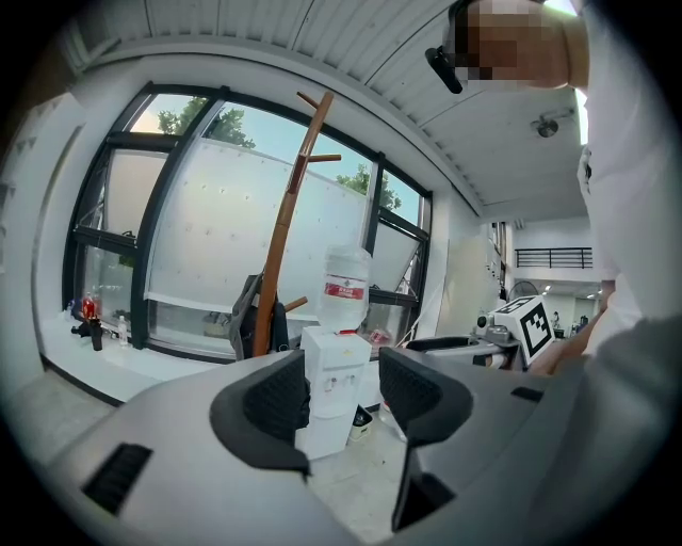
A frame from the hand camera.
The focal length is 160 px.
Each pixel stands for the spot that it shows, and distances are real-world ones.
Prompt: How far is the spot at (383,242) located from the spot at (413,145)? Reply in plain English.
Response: About 1.12m apart.

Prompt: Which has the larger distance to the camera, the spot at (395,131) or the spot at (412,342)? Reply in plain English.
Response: I think the spot at (395,131).

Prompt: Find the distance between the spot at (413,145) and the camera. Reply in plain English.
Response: Roughly 1.37m.

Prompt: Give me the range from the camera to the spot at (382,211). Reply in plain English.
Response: Estimated at 1.53m.

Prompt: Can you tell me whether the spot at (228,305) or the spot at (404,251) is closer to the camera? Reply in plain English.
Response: The closer one is the spot at (228,305).

